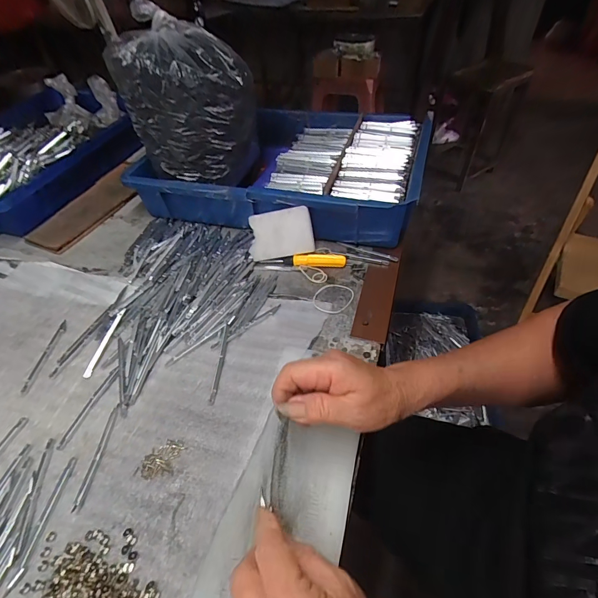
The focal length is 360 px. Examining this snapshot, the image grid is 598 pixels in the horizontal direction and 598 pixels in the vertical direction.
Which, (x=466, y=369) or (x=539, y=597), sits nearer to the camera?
(x=539, y=597)

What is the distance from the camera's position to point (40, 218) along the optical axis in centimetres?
54.7

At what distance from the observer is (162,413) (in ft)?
1.129

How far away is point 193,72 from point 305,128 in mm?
242

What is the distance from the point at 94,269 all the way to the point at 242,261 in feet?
0.687

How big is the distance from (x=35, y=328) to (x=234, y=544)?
34.4 cm

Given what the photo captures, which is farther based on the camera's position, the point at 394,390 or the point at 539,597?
the point at 394,390

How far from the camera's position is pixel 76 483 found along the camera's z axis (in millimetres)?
305

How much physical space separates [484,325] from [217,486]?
1.057 meters

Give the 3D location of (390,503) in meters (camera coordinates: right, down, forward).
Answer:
(0.103, 0.230, 0.399)

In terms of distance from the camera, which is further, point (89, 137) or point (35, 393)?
point (89, 137)

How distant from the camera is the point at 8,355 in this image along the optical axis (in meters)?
0.400

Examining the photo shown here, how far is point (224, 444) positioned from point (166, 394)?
0.279 feet

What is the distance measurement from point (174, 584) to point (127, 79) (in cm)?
52.3

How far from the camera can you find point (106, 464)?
1.033 ft

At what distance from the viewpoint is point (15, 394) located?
366 millimetres

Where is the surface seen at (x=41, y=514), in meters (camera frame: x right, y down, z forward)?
(-0.210, 0.176, 0.289)

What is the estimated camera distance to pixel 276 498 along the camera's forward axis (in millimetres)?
284

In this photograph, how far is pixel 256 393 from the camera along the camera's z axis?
0.347 m

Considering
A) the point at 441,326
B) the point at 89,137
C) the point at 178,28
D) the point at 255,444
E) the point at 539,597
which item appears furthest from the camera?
the point at 441,326

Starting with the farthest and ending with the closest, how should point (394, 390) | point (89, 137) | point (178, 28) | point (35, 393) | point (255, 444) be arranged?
point (89, 137)
point (178, 28)
point (35, 393)
point (255, 444)
point (394, 390)

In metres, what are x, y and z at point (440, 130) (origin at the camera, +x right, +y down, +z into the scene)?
(0.680, -0.809, 1.710)

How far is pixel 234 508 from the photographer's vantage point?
28.0cm
